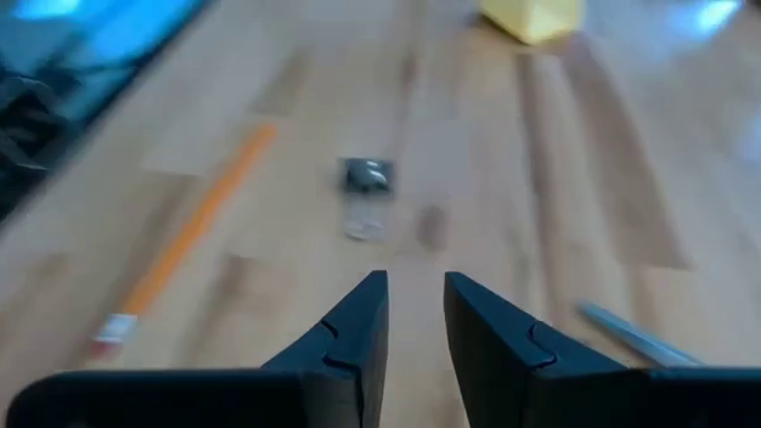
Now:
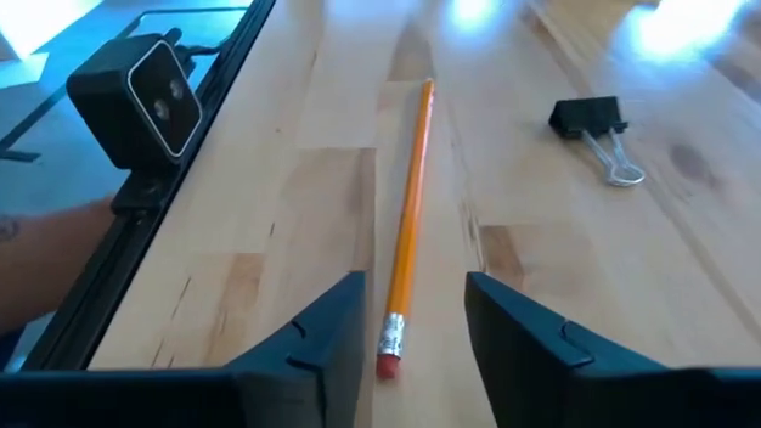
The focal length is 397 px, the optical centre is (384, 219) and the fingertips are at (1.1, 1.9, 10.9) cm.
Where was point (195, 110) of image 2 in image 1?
[64, 131]
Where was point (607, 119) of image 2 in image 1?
[379, 181]
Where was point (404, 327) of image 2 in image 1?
[133, 323]
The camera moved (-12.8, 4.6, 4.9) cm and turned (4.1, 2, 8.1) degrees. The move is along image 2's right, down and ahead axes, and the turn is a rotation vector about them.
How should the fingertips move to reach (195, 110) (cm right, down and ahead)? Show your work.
Same point in image 1: (64, 131)
Lens distortion: small
Corrected for the turn = (64, 131) rotated by (-4.1, -2, -8.1) degrees = (36, 206)
Parallax in x = 36 - 195 = -159 px
Pixels from centre = 36 - 384 = -348 px
Depth = (focal length * move right - pixels from centre * move ahead) / parallax = (397 * (-12.8) - (-348) * 4.9) / (-159) = (-5081.6 - (-1705.2)) / (-159) = -3376.4 / (-159) = 21.2 cm
Right of the camera ≈ -10.3 cm
Down from the camera ≈ -5.9 cm
From the fingertips = (right, down, depth) - fingertips = (-10.3, -5.9, 21.2) - (1.1, 1.9, 10.9) = (-11.4, -7.8, 10.3) cm
Between the fingers? no
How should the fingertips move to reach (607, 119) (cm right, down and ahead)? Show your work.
Same point in image 1: (379, 181)
Lens distortion: small
Corrected for the turn = (379, 181) rotated by (-4.1, -2, -8.1) degrees = (362, 211)
Parallax in x = 362 - 607 = -245 px
Pixels from centre = 362 - 384 = -22 px
Depth = (focal length * move right - pixels from centre * move ahead) / parallax = (397 * (-12.8) - (-22) * 4.9) / (-245) = (-5081.6 - (-107.8)) / (-245) = -4973.8 / (-245) = 20.3 cm
Right of the camera = (x - centre x) * depth / focal length = (607 - 384) * 20.3 / 397 = 11.4 cm
Down from the camera = (y - centre y) * depth / focal length = (119 - 219) * 20.3 / 397 = -5.1 cm
From the fingertips = (right, down, depth) - fingertips = (11.4, -5.1, 20.3) - (1.1, 1.9, 10.9) = (10.3, -7.0, 9.4) cm
Between the fingers? no
